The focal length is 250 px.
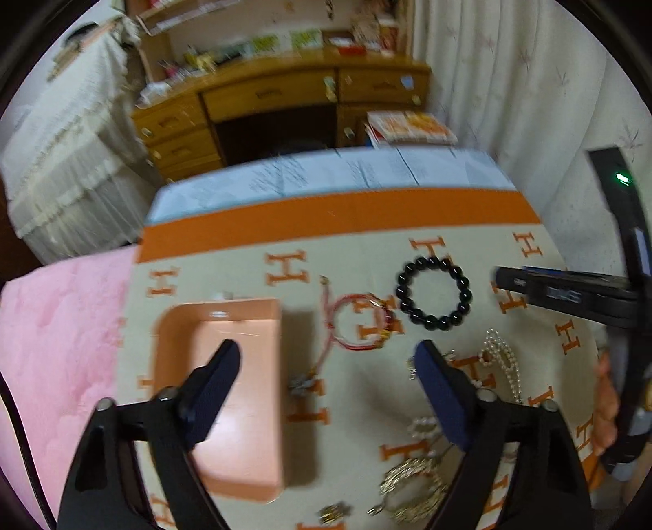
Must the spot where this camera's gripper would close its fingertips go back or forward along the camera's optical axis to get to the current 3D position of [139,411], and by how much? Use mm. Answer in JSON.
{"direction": "back", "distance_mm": 71}

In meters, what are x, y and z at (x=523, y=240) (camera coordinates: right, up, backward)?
(0.298, 0.055, -0.286)

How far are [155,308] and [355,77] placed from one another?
0.898 m

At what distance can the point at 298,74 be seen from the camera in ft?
2.138

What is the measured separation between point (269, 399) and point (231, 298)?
4.70 inches

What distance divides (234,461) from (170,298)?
0.206m

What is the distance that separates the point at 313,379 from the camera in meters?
0.222

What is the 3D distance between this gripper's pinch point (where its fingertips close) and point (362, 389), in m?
0.115

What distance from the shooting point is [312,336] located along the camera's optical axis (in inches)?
9.56

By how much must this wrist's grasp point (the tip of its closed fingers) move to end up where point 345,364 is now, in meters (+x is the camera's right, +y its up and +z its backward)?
(0.020, -0.048, -0.097)

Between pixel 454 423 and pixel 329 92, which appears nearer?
pixel 454 423

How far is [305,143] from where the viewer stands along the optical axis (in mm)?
993

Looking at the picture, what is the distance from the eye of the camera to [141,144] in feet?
2.526

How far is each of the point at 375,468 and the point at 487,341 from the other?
6.81 inches

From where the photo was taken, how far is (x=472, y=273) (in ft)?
0.873

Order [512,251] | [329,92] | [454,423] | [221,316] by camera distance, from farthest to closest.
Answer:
[329,92] > [512,251] > [221,316] > [454,423]

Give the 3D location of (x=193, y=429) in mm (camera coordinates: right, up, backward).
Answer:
(-44, -51, -65)

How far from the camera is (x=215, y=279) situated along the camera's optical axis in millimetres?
282

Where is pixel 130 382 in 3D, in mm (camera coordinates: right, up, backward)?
(-237, -130, -218)

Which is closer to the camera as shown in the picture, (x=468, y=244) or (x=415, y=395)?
(x=415, y=395)

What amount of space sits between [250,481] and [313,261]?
246 millimetres

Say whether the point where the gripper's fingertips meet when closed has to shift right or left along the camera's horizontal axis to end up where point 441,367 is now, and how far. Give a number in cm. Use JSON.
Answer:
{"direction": "right", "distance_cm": 4.8}

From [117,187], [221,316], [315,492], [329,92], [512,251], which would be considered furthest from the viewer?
[117,187]

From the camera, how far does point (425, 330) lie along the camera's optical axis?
0.780ft

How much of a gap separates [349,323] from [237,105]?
89.7 cm

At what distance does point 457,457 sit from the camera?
6.63 inches

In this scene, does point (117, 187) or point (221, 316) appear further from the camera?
point (117, 187)
